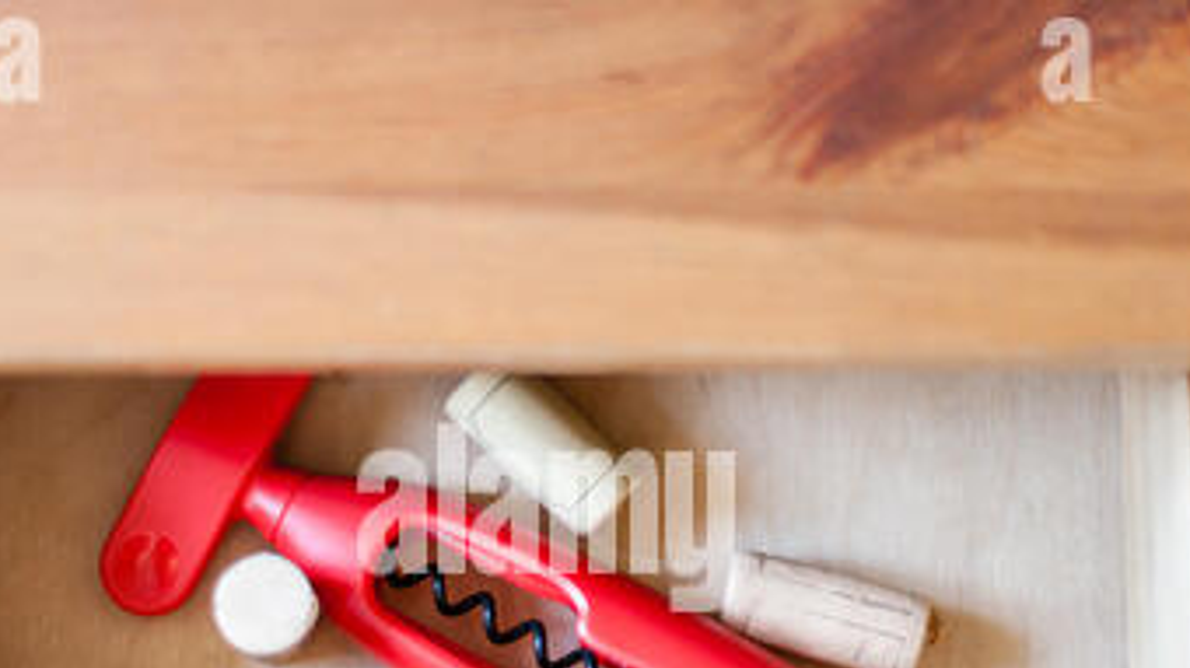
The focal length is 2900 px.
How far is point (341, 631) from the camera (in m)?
0.605
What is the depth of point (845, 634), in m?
0.592
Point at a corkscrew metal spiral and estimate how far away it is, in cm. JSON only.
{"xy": [565, 659], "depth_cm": 60.3}
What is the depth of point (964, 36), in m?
0.516
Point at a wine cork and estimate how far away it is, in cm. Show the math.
Location: (824, 617)
Edges: (726, 589), (925, 641)
Span in the image = √((925 − 726)² + (641 − 589)²) = 206 px
Actual span ≈ 4.2 cm
Distance = focal length × actual span ÷ span in the image = 2900 × 4.2 ÷ 206 = 59.1 cm
